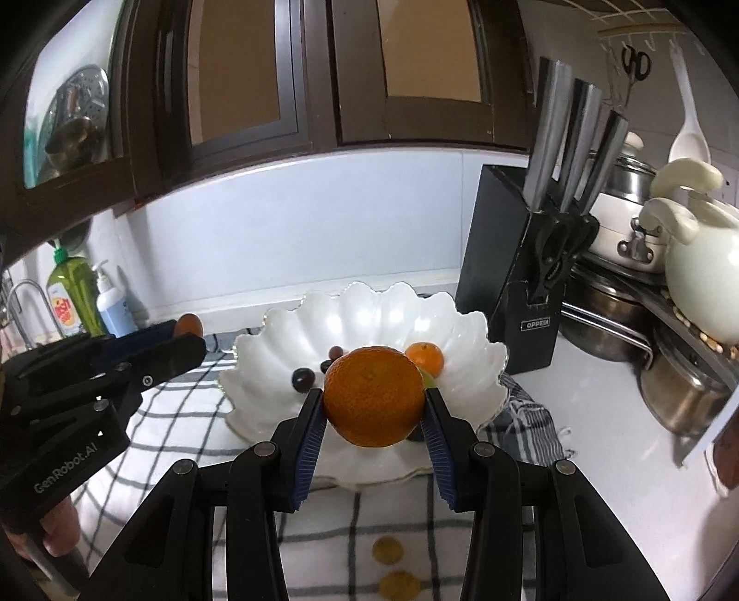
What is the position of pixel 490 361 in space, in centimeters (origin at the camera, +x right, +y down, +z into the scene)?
(11.4, 4.3, 26.2)

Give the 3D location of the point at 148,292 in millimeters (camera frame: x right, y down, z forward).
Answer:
(-420, -48, 407)

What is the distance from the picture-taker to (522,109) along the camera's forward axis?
1.184ft

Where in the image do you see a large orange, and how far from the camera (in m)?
[373,395], 0.105 m

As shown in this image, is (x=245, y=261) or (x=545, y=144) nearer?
(x=545, y=144)

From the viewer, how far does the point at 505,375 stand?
297mm

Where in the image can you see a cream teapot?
(702, 273)

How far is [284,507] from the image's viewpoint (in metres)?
0.063

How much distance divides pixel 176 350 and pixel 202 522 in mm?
86

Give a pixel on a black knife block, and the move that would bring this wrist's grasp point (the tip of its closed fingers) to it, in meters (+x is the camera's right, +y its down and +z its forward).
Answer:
(513, 273), offset (0.137, -0.081, 0.127)

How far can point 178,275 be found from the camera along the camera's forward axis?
1.316 feet

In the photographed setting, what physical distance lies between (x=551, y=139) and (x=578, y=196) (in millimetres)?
73

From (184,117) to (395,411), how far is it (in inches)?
25.52

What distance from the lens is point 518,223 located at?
0.722 ft

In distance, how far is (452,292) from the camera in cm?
45.0

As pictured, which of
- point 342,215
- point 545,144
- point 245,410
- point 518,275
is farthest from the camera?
point 342,215

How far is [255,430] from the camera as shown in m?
0.217

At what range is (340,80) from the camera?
1.072 feet

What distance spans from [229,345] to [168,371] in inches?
12.90

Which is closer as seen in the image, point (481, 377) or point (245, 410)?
point (245, 410)
